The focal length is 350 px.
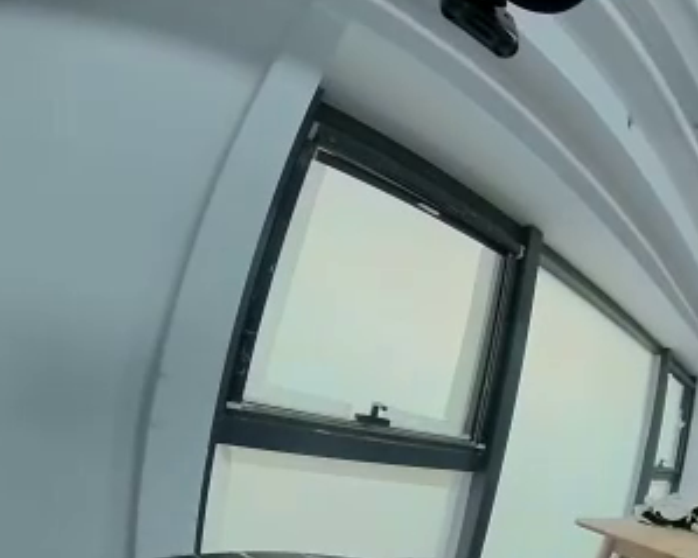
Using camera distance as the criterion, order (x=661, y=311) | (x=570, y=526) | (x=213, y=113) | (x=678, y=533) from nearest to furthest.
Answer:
(x=213, y=113), (x=678, y=533), (x=570, y=526), (x=661, y=311)

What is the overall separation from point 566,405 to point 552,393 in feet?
0.452

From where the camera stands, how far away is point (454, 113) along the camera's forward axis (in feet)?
3.045

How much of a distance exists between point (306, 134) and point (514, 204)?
28.60 inches

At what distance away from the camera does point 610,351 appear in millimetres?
1555

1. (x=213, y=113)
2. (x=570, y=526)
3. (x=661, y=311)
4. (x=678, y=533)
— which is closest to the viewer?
(x=213, y=113)

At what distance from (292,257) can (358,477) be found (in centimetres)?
65.6

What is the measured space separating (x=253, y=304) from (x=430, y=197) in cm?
62.5

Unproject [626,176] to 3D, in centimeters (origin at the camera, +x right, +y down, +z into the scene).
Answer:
(100.4, -46.0, 112.7)

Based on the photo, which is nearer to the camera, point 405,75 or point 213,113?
point 213,113

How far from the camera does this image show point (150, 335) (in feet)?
1.643

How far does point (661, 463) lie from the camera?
1.744 m

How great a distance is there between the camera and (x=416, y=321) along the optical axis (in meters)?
1.110

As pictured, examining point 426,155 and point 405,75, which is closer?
point 405,75

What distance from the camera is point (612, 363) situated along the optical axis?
1.556m

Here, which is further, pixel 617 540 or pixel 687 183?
pixel 687 183

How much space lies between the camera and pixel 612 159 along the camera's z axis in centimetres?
109.9

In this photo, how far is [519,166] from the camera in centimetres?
101.8

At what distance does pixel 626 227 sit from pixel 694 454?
8.152ft

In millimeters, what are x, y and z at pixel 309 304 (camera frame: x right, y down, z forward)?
(-110, 68, 990)

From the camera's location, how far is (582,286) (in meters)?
1.431

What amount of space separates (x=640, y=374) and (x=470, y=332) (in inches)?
60.18

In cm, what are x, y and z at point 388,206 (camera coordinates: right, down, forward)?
(12.0, -22.8, 113.5)
